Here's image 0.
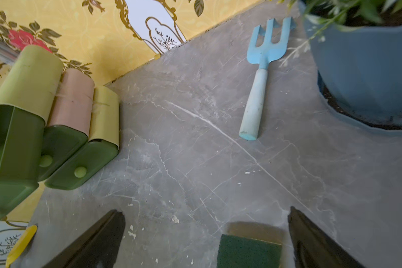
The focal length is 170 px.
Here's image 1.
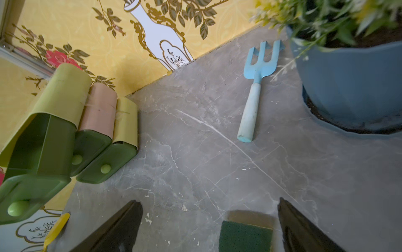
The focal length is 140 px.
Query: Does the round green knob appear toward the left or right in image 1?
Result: left
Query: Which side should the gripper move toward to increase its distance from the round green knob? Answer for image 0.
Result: right
